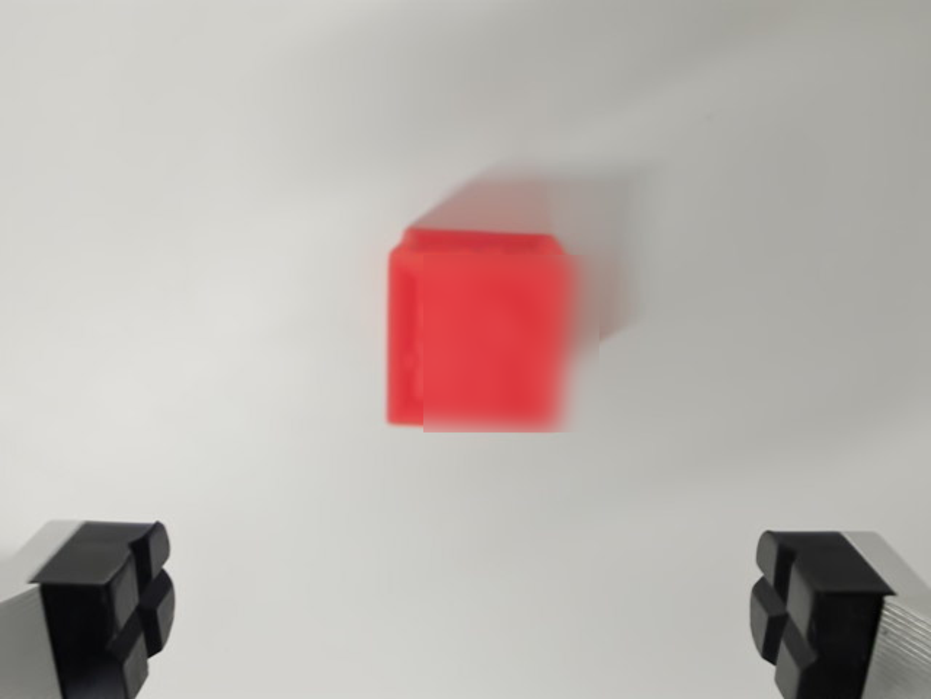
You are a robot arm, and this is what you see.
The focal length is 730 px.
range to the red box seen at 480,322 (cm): 22.1
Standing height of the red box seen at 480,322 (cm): 5.2
